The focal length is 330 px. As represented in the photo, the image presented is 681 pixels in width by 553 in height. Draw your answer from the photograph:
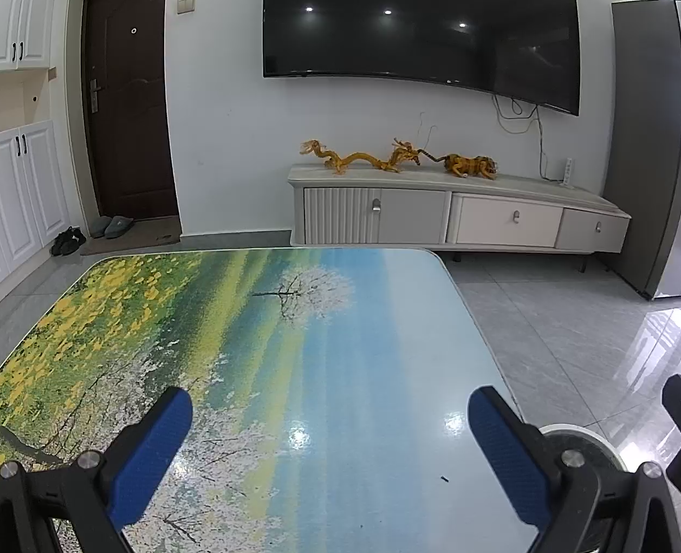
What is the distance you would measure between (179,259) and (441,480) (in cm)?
46.9

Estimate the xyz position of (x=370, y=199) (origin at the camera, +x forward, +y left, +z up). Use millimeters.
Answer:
(1241, -116, 293)

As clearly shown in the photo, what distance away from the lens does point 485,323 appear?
1.117 m

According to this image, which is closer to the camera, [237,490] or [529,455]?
[529,455]

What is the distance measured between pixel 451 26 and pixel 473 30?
4.23 inches

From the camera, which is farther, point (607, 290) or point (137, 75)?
point (137, 75)

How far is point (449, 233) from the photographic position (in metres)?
1.341

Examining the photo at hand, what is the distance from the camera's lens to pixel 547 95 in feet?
4.069

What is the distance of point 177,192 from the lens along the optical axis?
4.850 ft

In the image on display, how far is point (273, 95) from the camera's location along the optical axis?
1.283 metres

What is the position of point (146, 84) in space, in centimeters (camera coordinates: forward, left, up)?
(164.0, 125.1, 127.8)

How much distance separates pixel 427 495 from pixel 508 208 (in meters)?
1.372

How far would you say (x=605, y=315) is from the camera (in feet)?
3.782

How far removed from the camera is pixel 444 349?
0.314m

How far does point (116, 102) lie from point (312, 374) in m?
2.416

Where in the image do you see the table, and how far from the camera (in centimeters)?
[130,338], 31.4 centimeters

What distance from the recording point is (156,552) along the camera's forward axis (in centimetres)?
12.9

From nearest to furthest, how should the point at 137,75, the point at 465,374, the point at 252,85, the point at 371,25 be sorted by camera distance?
the point at 465,374 → the point at 371,25 → the point at 252,85 → the point at 137,75
